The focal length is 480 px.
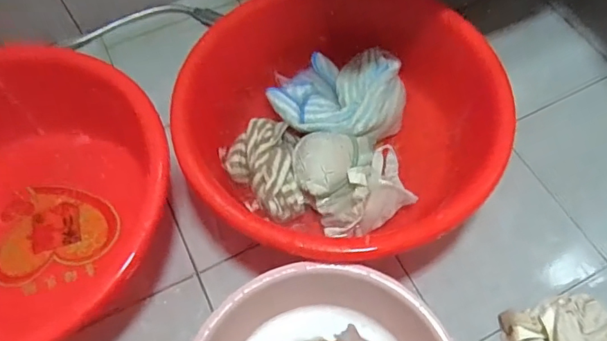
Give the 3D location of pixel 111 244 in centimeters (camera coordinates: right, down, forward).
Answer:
(-32.2, 12.5, 82.5)

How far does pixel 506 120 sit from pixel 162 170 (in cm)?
51.0

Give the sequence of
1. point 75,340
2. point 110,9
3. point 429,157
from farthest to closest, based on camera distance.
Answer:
point 110,9 → point 429,157 → point 75,340

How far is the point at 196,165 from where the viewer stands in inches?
27.09

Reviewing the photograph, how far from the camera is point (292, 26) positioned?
0.888 metres

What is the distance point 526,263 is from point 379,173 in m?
0.296

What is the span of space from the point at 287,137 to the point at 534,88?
52.3 cm

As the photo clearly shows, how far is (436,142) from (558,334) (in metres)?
0.342

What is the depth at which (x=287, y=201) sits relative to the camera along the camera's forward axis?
0.762 meters

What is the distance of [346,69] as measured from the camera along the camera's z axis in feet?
2.835

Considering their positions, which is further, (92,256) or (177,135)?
(92,256)

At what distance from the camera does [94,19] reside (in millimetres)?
990

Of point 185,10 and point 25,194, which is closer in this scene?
point 25,194

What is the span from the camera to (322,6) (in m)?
0.917

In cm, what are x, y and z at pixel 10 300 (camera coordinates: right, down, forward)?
(-43.0, 19.2, 72.4)

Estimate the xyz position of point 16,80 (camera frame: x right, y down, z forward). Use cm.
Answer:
(-47.0, -14.8, 81.9)

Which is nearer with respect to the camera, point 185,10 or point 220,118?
point 220,118

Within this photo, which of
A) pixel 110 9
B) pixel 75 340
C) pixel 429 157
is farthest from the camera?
pixel 110 9

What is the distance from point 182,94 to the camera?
28.56 inches

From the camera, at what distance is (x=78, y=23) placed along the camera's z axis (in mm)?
978

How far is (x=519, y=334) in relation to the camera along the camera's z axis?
678 millimetres

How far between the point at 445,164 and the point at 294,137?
263 mm

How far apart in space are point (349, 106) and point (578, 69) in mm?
492
